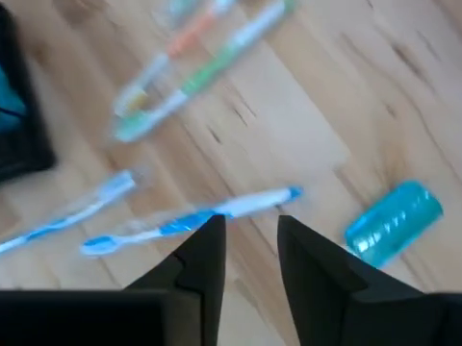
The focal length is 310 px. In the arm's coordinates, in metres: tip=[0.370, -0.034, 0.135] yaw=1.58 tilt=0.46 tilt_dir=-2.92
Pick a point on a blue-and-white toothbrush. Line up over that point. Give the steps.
Blue-and-white toothbrush: at (244, 206)
Going straight down, the gripper lands at: (253, 214)
Error right in the image ≈ -0.008 m
Error up in the image ≈ 0.006 m
Image right, in the arm's axes = (cos(yaw), sin(yaw)) = (cos(1.58), sin(1.58)) = (-0.009, 1.000)
Image up, in the arm's axes = (-sin(yaw), cos(yaw)) = (-1.000, -0.009)
Move = error right × image right + error up × image up = -0.008 × (-0.009, 1.000) + 0.006 × (-1.000, -0.009) = (-0.006, -0.008) m
Goal = tip + move = (0.370, -0.034) + (-0.006, -0.008) = (0.364, -0.042) m
Distance to move = √((-0.006)² + (-0.008)²) = 0.010 m
Lined up before moving (within 0.02 m)? 0.010 < 0.02, so yes
